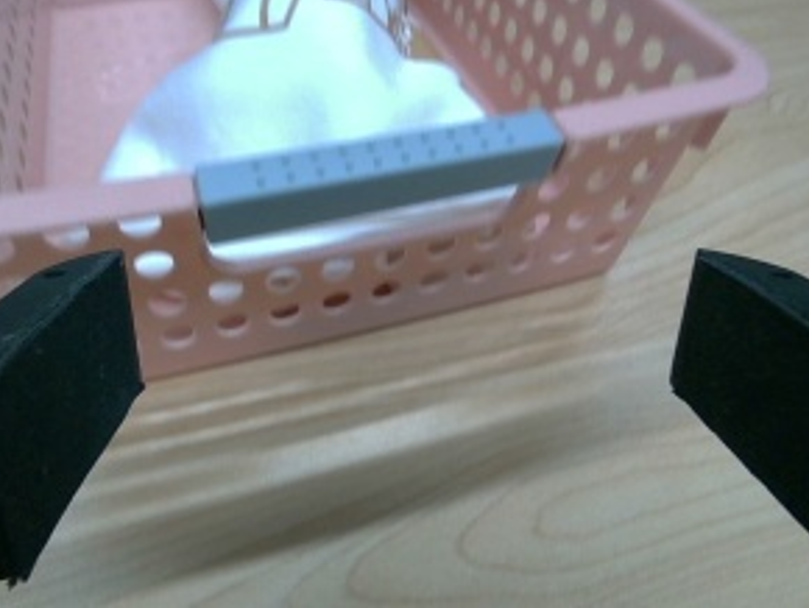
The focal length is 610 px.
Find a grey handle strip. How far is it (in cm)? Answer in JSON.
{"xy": [380, 174], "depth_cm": 12.2}
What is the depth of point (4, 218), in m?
0.114
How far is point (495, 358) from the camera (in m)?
0.192
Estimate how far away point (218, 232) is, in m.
0.122
